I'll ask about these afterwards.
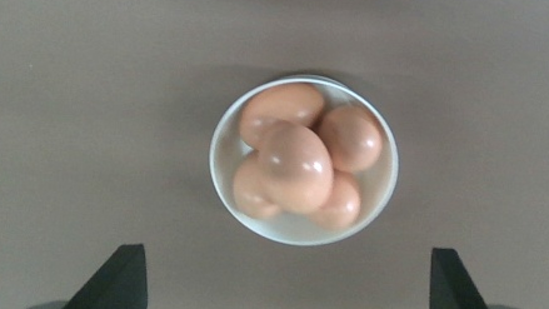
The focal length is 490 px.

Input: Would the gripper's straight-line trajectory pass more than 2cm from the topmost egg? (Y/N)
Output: Y.
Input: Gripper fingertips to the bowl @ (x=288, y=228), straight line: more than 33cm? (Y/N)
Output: N.
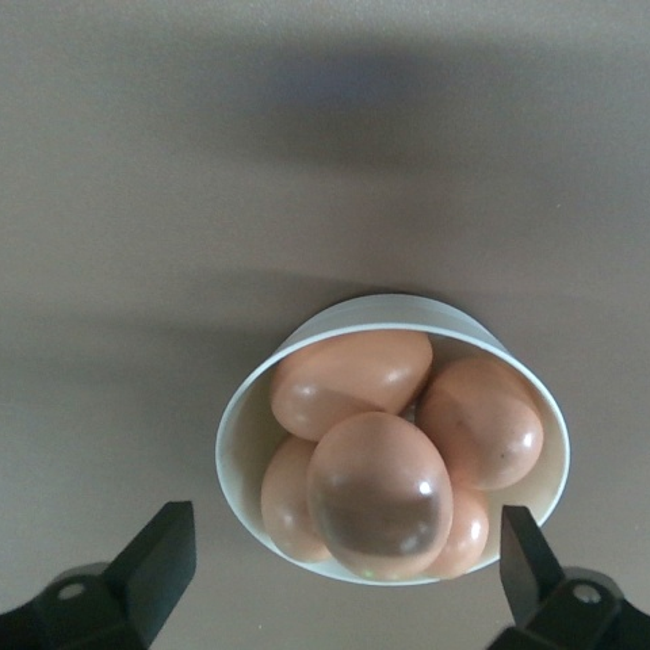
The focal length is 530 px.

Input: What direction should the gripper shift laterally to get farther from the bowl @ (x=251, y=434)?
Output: Right.
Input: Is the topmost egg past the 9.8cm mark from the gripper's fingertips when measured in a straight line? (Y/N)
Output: N.
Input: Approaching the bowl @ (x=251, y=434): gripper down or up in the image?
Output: Up.
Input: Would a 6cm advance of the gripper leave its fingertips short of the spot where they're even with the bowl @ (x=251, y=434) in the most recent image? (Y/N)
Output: N.
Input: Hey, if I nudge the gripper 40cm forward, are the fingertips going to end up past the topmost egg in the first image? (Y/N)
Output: Y.
